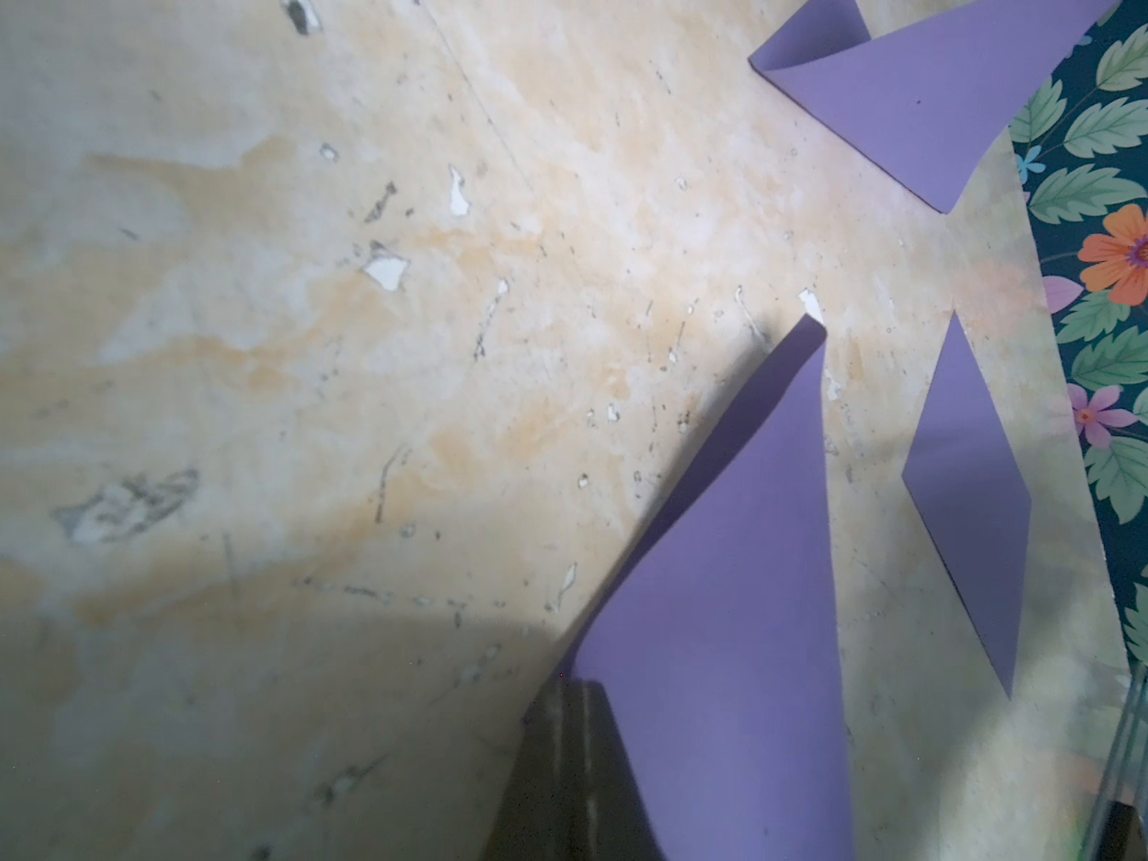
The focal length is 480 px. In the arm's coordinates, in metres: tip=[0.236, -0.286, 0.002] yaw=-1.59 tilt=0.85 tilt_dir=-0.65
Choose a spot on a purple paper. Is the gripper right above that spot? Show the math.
Purple paper: pixel (707, 647)
Going straight down, the gripper lands at: (571, 699)
Error right in the picture: about 0.034 m
Error up in the picture: about 0.006 m
Picture right, in the arm's axes = (cos(yaw), sin(yaw)) = (cos(-1.59), sin(-1.59)) = (-0.019, -1.000)
Picture up, in the arm's axes = (-sin(yaw), cos(yaw)) = (1.000, -0.019)
Move = error right * picture right + error up * picture up = 0.034 * (-0.019, -1.000) + 0.006 * (1.000, -0.019) = (0.005, -0.034) m
Target = tip + move = (0.236, -0.286) + (0.005, -0.034) = (0.241, -0.320) m
Length of the move = sqrt(0.005^2 + (-0.034)^2) = 0.034 m
Lined up (within 0.02 m)? 0.034 >= 0.02, so no
